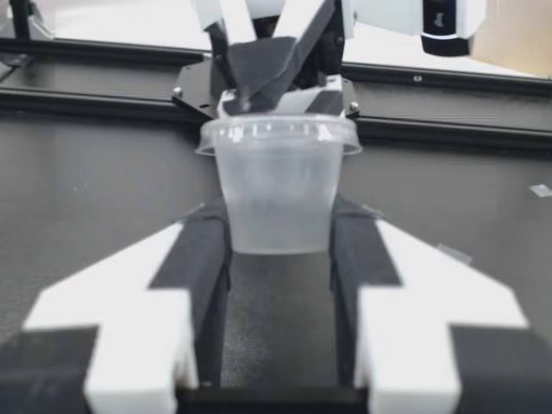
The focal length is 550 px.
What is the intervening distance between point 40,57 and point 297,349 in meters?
0.582

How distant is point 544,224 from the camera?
1.576 feet

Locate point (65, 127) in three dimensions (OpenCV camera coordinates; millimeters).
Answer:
(-212, -89, 559)

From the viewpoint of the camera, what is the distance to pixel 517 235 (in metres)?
0.462

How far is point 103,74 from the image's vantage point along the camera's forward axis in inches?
27.09

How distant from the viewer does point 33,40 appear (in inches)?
28.60

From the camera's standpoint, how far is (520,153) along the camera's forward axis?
60.0cm

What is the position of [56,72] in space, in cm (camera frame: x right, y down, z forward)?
(-26.8, -17.5, 67.8)

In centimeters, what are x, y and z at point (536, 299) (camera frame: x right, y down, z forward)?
(18.9, 6.1, 39.5)

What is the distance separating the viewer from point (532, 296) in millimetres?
397

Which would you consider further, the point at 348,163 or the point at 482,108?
the point at 482,108

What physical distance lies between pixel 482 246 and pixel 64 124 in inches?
16.46

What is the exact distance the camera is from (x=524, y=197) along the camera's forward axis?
0.516 metres

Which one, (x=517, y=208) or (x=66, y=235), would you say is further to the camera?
(x=517, y=208)

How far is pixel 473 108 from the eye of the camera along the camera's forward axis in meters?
0.690

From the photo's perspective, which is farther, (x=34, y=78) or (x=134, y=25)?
(x=134, y=25)

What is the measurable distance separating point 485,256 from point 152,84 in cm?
44.2

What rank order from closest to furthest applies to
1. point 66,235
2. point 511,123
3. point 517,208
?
point 66,235
point 517,208
point 511,123

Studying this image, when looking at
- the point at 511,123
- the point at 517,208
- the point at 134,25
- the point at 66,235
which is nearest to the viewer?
the point at 66,235

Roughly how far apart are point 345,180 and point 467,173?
0.131m

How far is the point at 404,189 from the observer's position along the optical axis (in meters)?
0.509

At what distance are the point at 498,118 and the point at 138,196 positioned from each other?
0.451m

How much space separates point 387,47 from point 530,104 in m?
0.231
